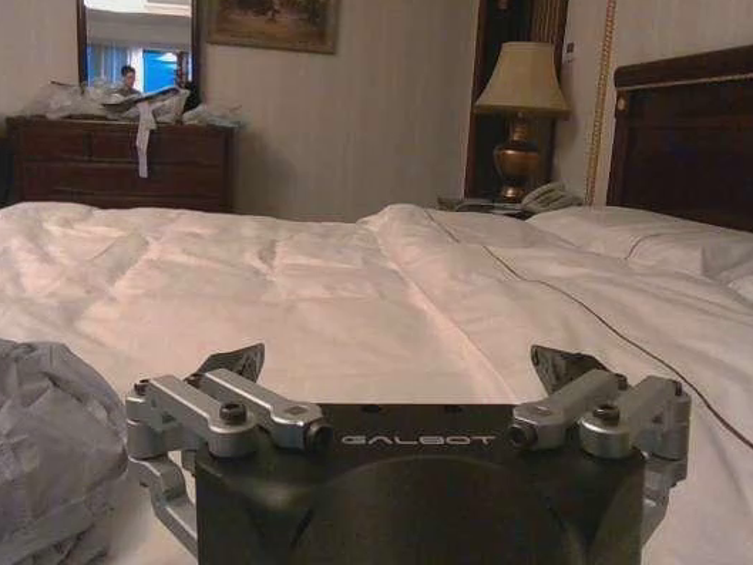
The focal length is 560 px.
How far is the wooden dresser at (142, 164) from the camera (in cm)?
296.9
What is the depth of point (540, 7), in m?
2.88
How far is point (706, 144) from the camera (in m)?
1.72
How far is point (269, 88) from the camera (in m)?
3.65
